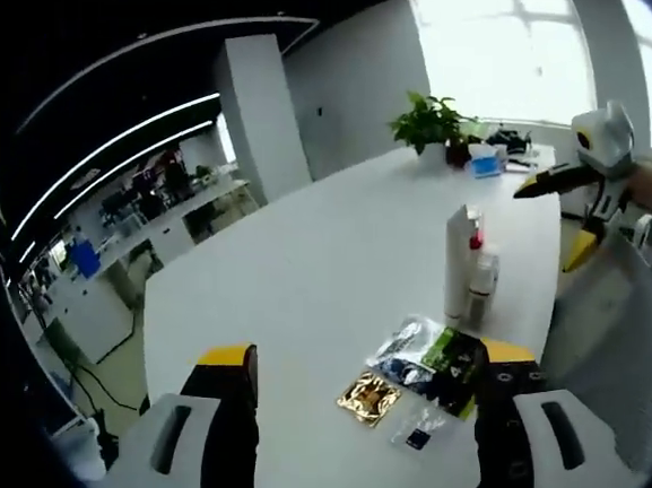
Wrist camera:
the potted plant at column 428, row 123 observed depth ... 91.0cm
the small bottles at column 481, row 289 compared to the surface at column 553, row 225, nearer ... The small bottles at column 481, row 289
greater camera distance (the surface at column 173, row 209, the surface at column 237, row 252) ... The surface at column 173, row 209
